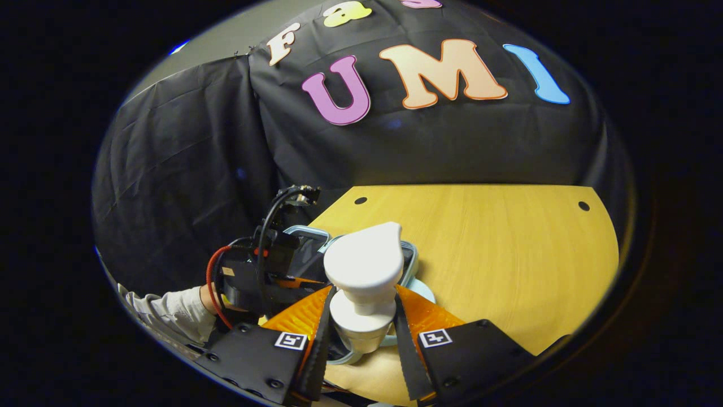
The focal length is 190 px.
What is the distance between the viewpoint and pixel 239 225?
2.925ft

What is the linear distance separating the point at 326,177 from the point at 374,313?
2.877 ft

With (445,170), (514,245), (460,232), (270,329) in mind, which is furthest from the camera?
(445,170)

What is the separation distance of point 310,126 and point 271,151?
12.62 inches

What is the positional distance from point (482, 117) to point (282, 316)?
2.384ft

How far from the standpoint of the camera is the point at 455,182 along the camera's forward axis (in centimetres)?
63.4

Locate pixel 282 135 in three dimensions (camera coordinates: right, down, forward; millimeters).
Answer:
(-440, -459, 875)

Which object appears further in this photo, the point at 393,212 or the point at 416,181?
the point at 416,181

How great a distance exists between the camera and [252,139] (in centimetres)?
79.1

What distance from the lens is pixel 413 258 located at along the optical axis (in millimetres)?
315

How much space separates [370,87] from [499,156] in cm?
55.6

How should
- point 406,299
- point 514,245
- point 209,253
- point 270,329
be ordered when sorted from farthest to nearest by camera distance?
point 209,253
point 514,245
point 406,299
point 270,329

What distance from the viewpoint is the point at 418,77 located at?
1.470ft

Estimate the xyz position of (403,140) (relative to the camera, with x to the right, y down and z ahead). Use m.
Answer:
(0.158, -0.287, 0.629)

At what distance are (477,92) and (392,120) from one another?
0.350 m

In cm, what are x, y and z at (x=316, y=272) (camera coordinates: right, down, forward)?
(-10.6, 17.2, 39.7)

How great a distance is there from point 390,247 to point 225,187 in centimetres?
100.6

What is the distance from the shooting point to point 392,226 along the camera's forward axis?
10.4 centimetres

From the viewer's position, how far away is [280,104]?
2.449 feet

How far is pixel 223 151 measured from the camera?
2.164 feet

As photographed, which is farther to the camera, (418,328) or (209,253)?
(209,253)

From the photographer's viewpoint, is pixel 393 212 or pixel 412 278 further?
pixel 393 212

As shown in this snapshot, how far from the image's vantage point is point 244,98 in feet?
2.261
